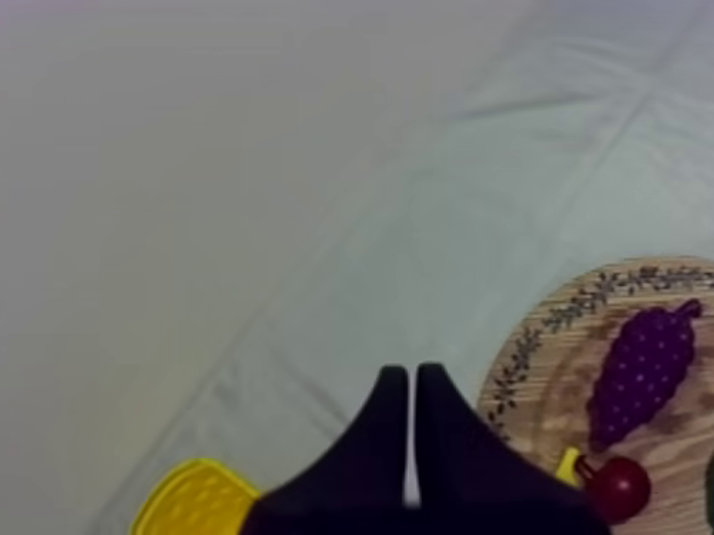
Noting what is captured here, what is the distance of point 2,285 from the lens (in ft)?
1.332

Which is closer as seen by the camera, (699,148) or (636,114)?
(699,148)

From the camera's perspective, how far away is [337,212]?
0.621 metres

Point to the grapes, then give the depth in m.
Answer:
(642, 373), 0.373 m

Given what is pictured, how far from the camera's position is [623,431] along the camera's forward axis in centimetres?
37.7

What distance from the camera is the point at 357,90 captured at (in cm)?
56.2

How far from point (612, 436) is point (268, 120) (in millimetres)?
415

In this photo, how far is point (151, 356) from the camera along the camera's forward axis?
0.545m

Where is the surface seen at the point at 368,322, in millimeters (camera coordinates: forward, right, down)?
(555, 11, 55)

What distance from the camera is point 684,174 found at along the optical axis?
48.5 cm

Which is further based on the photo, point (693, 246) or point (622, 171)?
point (622, 171)

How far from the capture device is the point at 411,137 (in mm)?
639

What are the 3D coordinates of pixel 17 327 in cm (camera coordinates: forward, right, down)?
(43.1, -31.0, 5.4)

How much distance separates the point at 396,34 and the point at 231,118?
0.680 feet

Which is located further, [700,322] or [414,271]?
[414,271]

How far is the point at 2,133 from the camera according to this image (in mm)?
361

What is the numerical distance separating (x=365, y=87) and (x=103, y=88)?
0.910 feet

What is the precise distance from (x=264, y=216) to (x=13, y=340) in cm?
28.3
